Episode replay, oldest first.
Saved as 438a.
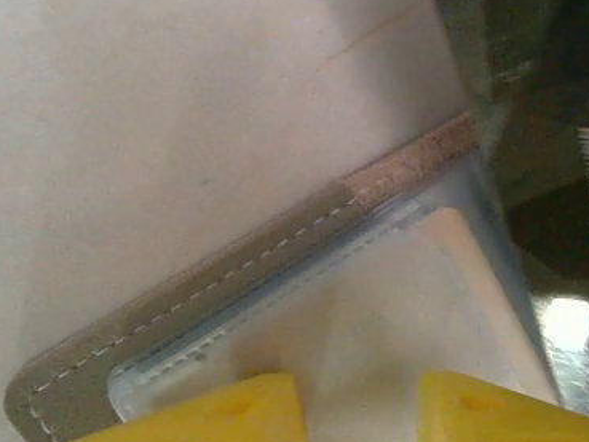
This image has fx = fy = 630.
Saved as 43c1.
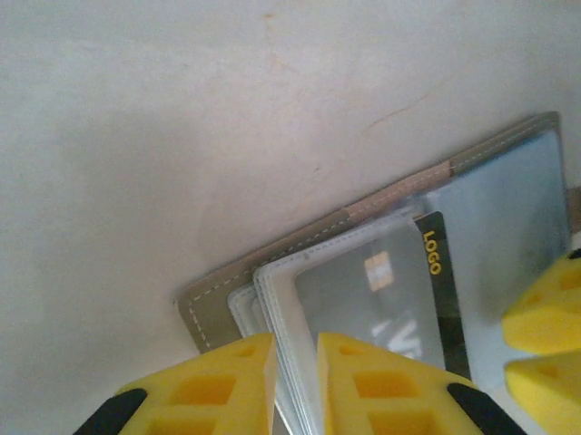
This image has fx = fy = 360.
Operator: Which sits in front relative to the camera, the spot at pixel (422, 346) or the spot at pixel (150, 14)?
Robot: spot at pixel (150, 14)
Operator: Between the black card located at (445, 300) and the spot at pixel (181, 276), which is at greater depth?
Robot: black card located at (445, 300)
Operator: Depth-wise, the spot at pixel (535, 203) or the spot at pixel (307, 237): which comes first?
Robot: spot at pixel (307, 237)
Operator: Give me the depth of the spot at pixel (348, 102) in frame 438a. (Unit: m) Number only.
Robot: 0.094
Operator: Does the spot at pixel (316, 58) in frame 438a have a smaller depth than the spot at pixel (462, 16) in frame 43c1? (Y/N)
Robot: Y
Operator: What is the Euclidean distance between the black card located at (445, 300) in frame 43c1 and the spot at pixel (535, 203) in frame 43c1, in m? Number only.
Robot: 0.058
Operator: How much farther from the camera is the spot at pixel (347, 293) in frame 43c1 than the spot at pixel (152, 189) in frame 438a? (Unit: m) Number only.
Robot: 0.022
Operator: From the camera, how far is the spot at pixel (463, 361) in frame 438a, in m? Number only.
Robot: 0.102
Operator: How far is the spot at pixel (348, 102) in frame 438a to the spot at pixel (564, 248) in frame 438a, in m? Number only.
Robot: 0.037
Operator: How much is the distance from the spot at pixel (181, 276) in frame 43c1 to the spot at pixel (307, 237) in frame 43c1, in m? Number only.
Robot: 0.039
